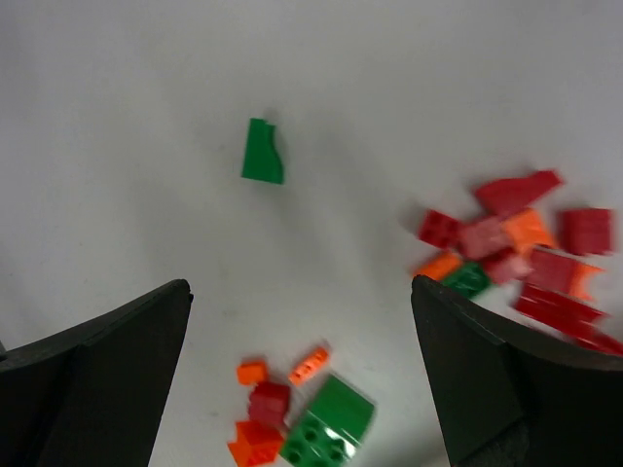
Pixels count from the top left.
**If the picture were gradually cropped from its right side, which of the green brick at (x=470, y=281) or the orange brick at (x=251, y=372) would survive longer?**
the orange brick

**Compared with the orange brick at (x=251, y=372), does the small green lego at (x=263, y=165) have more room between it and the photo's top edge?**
no

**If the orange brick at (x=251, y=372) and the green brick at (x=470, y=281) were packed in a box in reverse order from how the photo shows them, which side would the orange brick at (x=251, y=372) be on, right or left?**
right

